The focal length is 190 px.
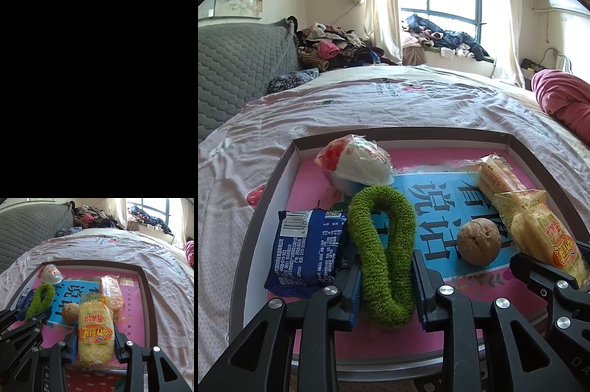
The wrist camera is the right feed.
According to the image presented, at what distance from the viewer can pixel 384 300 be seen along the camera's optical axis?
0.09 meters

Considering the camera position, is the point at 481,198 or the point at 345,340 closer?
the point at 345,340

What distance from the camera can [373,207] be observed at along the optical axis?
0.13 metres

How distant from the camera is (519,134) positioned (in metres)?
0.28

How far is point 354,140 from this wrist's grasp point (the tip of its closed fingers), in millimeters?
99

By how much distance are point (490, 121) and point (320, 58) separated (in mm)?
1429

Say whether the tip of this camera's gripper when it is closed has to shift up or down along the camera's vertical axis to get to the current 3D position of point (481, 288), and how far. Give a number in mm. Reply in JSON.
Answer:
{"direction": "down", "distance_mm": 24}

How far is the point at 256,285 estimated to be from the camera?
9.8 centimetres

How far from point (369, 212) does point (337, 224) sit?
25 millimetres

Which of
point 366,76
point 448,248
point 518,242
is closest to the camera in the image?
point 518,242

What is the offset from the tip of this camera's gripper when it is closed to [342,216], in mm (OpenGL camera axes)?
(-34, 28, 0)

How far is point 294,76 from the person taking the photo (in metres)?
0.73

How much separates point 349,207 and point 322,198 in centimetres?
6.7

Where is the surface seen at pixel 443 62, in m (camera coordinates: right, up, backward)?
(0.677, 1.843, -2.008)

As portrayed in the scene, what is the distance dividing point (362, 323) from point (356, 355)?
0.92 inches

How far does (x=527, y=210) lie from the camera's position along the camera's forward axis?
0.343 ft

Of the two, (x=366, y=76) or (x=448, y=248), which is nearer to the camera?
(x=448, y=248)

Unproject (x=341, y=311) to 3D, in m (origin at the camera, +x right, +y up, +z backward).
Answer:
(-0.022, -0.048, -0.064)

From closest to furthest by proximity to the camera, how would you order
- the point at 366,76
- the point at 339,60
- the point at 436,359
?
the point at 436,359, the point at 366,76, the point at 339,60

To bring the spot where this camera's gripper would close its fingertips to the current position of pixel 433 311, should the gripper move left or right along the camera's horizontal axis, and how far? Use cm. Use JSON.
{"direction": "right", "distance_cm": 1.9}

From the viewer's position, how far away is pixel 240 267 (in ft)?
0.30

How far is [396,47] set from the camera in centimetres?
167.9

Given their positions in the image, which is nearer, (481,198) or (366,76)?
(481,198)

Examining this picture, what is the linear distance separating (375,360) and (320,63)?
161.8 cm

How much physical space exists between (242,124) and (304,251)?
0.47m

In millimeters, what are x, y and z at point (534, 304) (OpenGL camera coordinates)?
(112, -83, -97)

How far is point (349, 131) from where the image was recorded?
212mm
